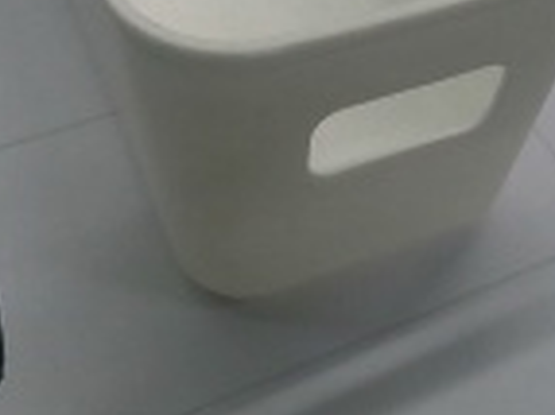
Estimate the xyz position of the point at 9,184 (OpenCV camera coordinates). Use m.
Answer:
(-0.070, -0.006, 0.232)

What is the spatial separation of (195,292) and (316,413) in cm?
4.4

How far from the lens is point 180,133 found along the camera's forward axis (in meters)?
0.151

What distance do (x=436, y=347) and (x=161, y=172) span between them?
0.268ft

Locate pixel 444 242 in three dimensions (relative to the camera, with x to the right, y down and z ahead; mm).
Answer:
(45, 9, 221)

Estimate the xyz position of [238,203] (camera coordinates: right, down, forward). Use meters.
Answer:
(-0.007, 0.000, 0.168)

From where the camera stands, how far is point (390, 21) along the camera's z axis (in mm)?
134

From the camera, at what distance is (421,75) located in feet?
0.492

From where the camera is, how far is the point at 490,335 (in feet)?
0.675

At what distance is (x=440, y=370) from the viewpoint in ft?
0.657

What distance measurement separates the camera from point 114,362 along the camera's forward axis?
7.95 inches

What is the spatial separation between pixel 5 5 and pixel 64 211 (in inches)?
3.15

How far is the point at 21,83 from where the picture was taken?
0.252m

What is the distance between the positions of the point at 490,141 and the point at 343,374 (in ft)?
0.213

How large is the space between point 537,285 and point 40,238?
0.129m

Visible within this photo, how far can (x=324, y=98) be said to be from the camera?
145mm

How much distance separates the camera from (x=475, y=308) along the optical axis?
0.689 feet
